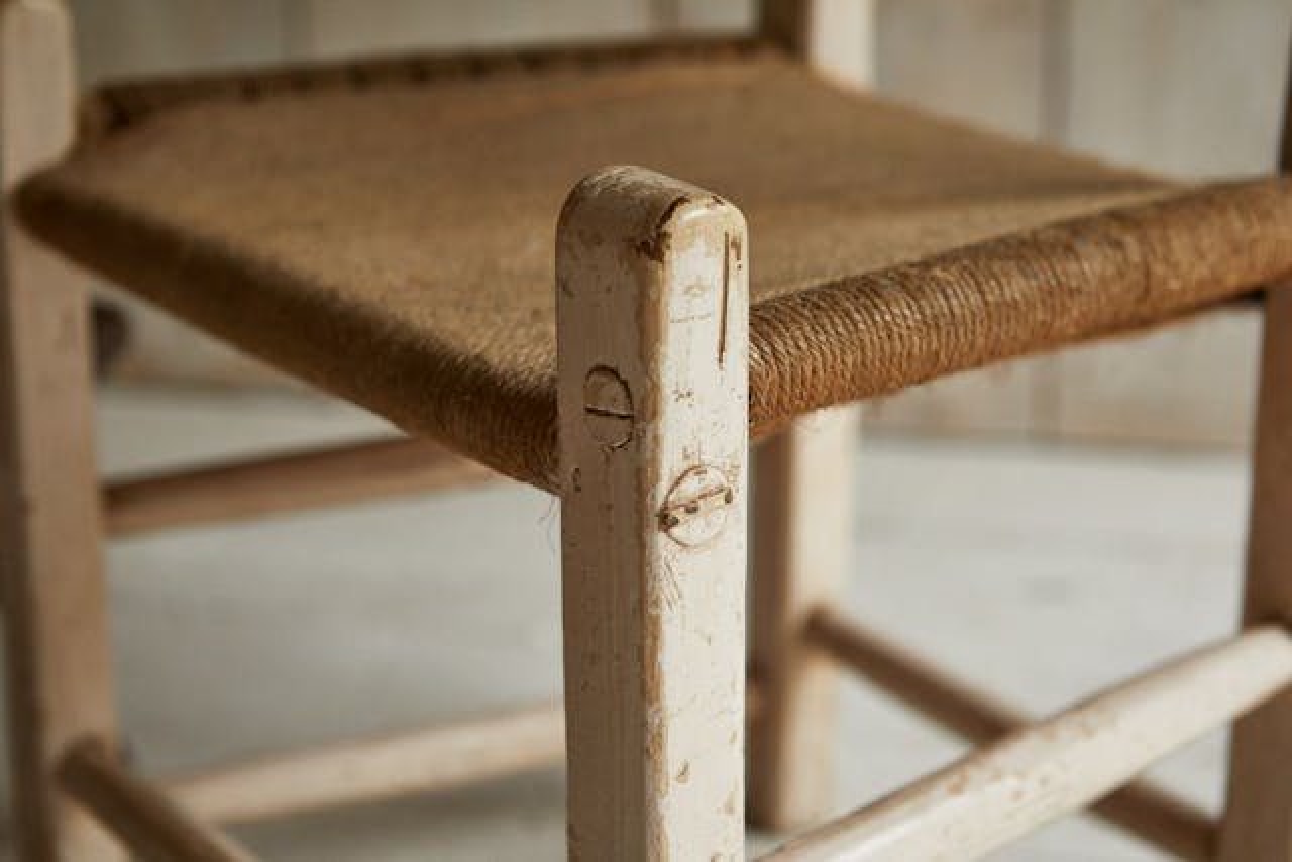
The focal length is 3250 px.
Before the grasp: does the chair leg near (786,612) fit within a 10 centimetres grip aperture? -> yes
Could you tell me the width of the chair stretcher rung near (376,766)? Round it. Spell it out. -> two centimetres
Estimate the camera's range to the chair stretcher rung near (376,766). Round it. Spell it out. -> one hundred thirty-seven centimetres
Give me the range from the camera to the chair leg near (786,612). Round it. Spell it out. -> one hundred forty-nine centimetres
